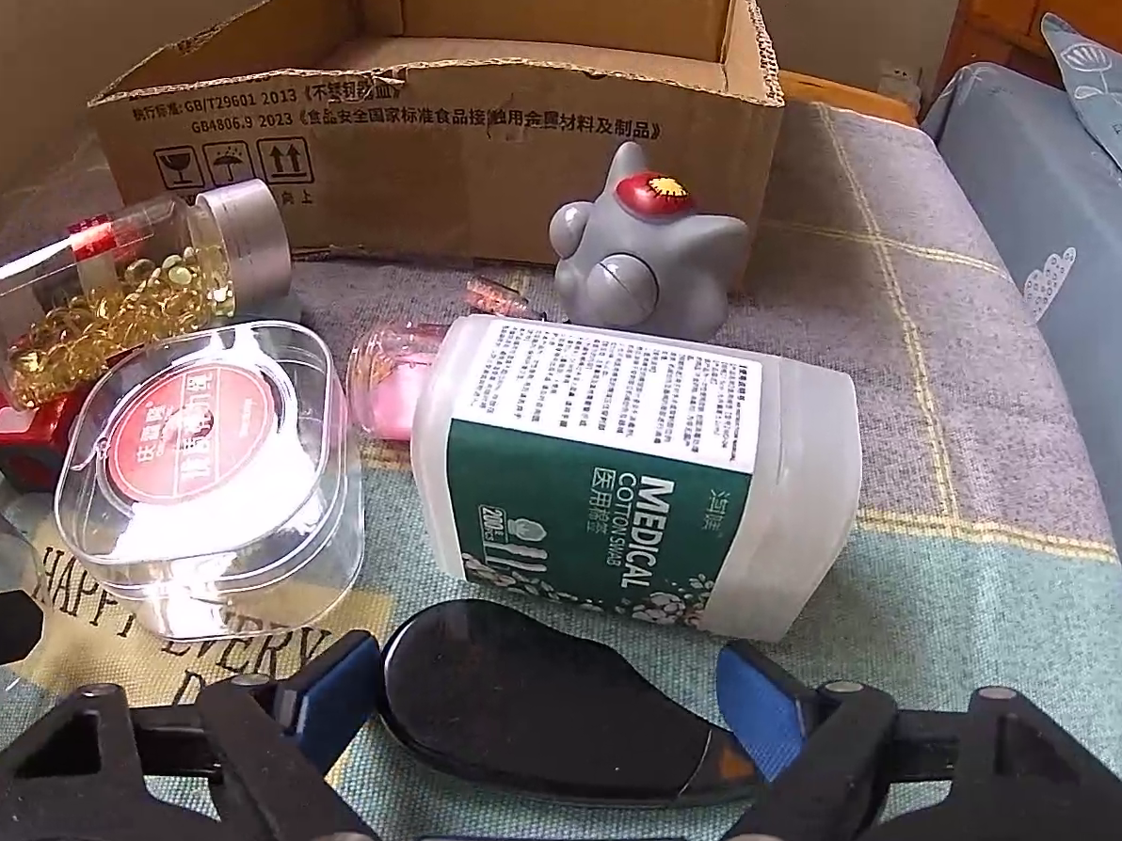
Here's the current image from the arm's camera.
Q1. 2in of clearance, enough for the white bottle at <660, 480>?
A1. no

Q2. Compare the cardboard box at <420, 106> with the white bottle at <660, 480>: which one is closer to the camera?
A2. white bottle

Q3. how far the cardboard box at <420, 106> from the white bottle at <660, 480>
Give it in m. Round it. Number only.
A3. 0.15

